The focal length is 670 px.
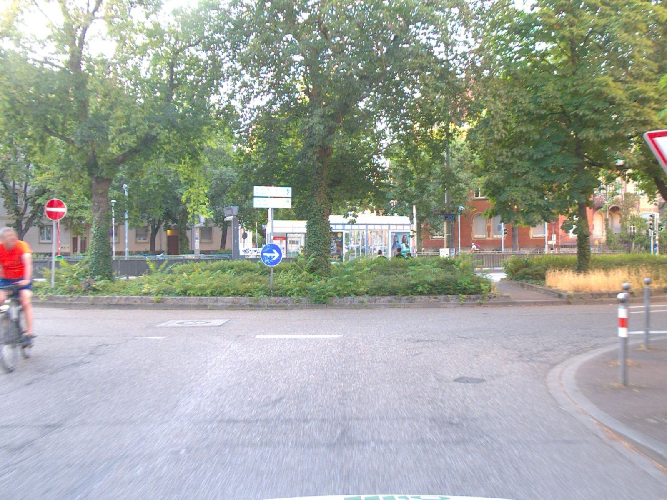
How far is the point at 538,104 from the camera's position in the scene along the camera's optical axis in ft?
64.6

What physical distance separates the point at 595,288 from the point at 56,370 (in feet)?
48.1

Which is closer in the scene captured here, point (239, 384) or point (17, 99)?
point (239, 384)

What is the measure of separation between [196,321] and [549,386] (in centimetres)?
839

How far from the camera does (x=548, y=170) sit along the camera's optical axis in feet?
65.5

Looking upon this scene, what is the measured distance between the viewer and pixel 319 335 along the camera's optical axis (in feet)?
37.4

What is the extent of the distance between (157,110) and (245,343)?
36.7ft

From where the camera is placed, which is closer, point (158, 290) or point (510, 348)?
point (510, 348)

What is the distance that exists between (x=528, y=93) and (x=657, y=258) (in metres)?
11.3

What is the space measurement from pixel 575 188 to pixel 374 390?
1485 centimetres

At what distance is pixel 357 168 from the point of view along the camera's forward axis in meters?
22.5

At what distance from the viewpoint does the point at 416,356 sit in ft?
30.1

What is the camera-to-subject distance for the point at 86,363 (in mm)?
9135

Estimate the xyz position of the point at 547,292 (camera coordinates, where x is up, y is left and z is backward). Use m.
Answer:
(-1.20, -6.30, -19.55)

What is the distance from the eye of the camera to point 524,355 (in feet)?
30.4

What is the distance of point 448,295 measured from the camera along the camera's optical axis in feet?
57.9

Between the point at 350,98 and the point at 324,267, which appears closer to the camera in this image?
the point at 350,98

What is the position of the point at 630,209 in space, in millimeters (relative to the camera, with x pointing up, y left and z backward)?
(3915, -30371, -67583)

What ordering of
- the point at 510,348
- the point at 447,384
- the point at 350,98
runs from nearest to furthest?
the point at 447,384 → the point at 510,348 → the point at 350,98

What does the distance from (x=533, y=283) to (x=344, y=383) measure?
15175 mm

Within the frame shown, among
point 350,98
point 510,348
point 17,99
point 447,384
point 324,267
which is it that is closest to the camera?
point 447,384

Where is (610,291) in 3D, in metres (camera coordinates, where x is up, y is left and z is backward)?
(-1.11, -7.74, -18.49)

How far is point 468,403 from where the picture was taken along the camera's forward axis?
6.47 metres
